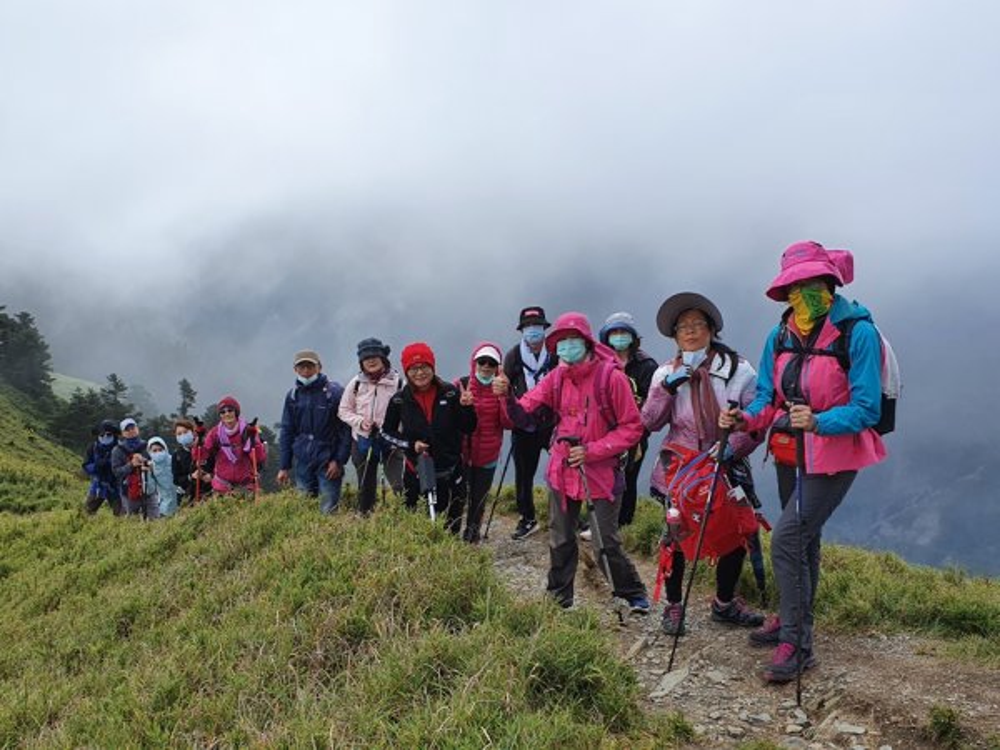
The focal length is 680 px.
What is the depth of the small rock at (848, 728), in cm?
423.4
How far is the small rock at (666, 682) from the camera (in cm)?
503.9
